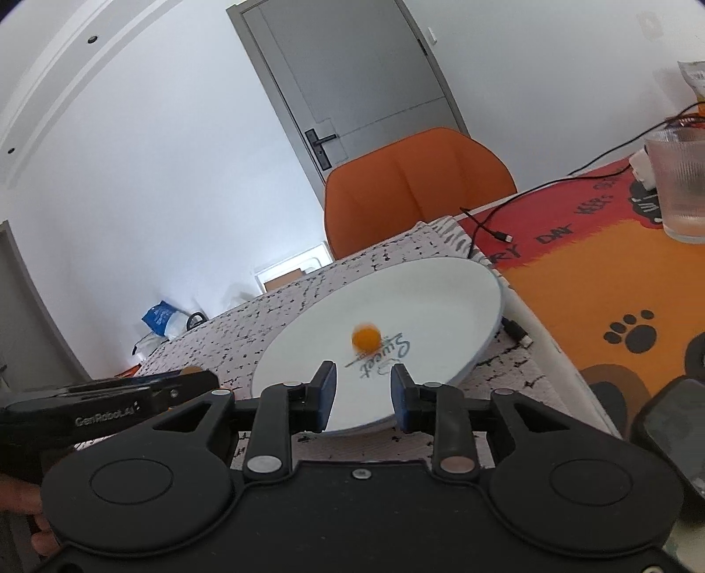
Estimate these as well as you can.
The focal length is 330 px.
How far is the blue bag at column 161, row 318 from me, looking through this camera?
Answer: 180.1 centimeters
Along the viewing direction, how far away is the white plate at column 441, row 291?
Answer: 28.1 centimeters
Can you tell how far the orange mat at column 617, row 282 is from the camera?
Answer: 21.2 centimeters
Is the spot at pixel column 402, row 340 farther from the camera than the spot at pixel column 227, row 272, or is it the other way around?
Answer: The spot at pixel column 227, row 272
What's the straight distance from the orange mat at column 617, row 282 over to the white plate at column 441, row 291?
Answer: 15.9 centimeters
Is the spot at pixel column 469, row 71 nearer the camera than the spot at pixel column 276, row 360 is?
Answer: Nope
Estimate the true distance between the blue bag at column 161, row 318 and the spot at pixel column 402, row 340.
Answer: 201.4 centimeters
